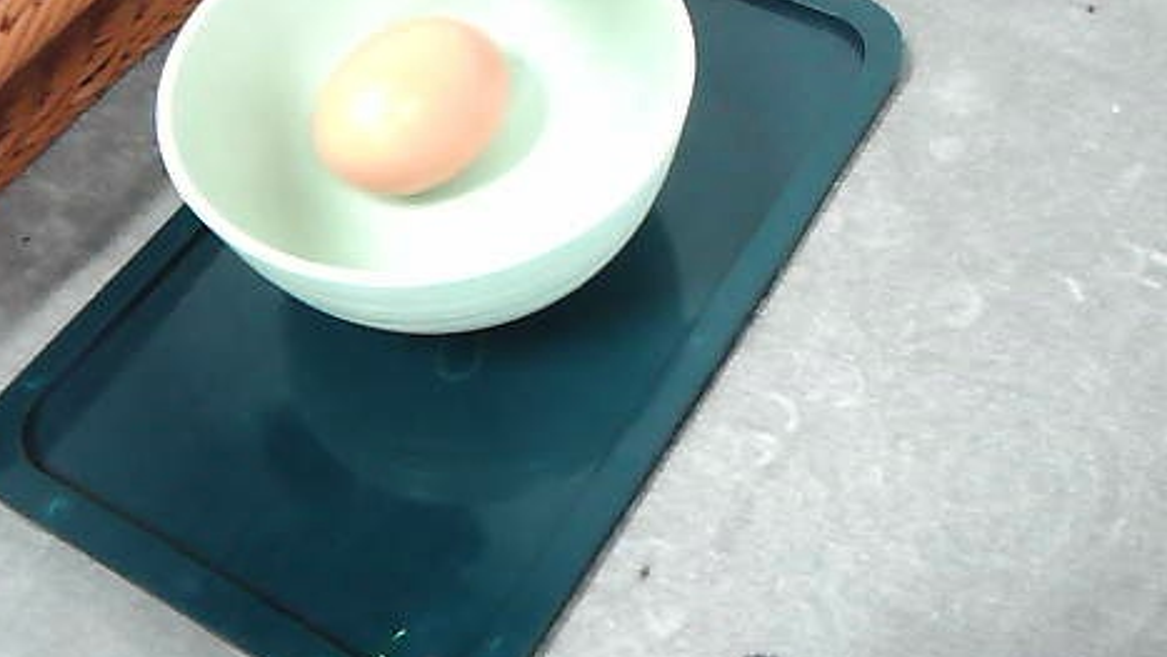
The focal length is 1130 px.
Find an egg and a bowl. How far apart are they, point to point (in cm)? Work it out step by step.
Egg: at (411, 106), depth ≈ 30.2 cm
Bowl: at (583, 13), depth ≈ 31.6 cm
Difference across the image ≈ 5.5 cm
Depth difference = 31.6 - 30.2 = 1.4 cm
Straight-line distance = √(difference across the image² + depth difference²) = √(5.5² + 1.4²) = 5.7 cm
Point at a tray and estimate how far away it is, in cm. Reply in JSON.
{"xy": [361, 500], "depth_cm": 29.2}
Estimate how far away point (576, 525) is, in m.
0.282
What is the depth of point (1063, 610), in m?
0.271
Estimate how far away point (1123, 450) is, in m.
0.290
